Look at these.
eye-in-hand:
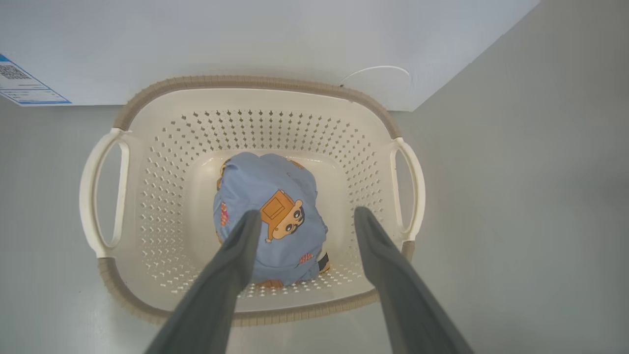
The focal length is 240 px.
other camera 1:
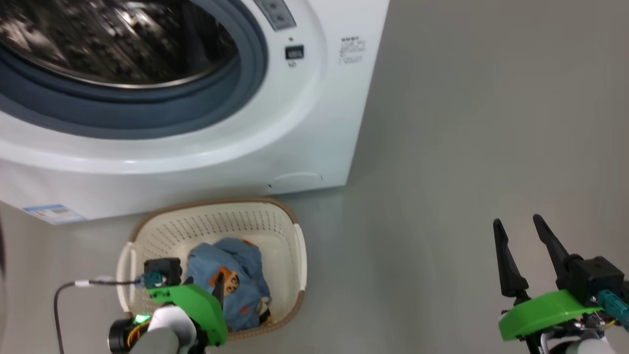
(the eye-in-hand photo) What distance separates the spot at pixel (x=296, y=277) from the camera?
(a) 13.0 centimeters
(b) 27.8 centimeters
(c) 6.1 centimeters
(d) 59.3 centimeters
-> b
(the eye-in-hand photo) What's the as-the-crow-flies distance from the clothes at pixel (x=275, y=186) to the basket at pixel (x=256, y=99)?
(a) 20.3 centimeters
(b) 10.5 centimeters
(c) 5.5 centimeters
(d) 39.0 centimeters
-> b
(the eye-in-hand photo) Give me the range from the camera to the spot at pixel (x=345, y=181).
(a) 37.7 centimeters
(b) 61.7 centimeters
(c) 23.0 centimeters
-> a
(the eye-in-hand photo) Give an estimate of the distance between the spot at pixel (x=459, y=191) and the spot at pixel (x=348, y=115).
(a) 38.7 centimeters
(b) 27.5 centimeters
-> b
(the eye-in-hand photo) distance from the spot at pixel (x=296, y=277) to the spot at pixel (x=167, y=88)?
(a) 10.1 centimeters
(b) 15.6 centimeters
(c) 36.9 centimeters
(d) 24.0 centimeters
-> d
